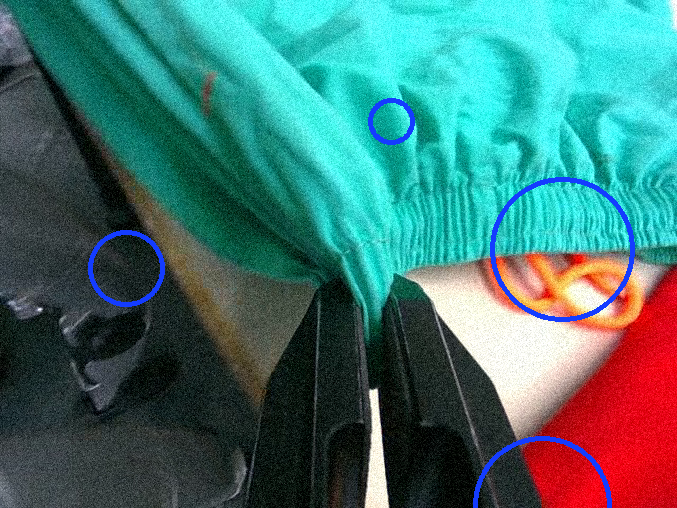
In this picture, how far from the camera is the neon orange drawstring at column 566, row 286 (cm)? approx. 14.2 centimetres
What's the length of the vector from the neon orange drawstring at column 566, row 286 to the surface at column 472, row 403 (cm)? approx. 10.0 centimetres
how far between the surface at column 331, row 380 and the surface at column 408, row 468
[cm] approx. 1.8 centimetres
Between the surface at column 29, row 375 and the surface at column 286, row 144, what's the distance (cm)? approx. 78.1 centimetres
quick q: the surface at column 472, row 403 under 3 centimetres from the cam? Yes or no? no
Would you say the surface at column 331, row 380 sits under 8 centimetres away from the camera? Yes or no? yes
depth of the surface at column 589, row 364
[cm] approx. 13.9 centimetres
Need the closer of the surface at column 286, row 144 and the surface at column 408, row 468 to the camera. the surface at column 408, row 468
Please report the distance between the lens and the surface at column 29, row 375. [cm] approx. 65.9 centimetres
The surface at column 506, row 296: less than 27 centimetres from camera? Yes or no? yes
